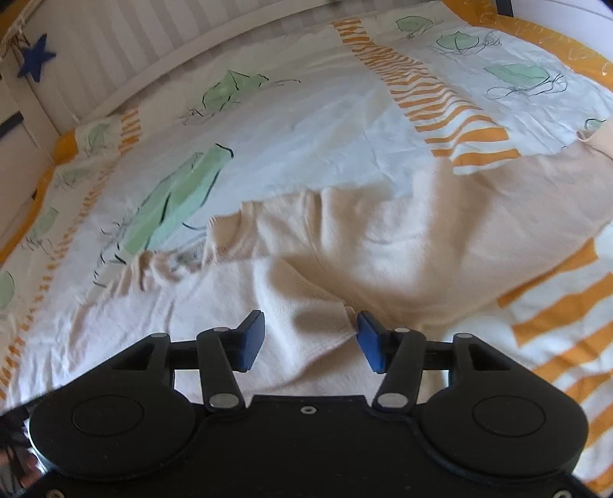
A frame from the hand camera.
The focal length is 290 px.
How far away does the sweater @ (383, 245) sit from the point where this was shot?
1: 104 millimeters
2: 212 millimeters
2: 212 millimeters
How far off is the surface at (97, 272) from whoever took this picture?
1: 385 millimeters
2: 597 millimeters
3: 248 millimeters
1: 385 millimeters
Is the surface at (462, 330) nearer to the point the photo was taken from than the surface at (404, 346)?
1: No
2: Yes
1: No
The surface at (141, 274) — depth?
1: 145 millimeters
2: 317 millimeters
2: 317 millimeters
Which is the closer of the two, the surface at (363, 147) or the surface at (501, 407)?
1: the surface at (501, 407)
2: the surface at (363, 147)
1: the surface at (501, 407)
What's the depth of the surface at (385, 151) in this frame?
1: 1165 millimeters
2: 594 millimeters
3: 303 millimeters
3: 303 millimeters
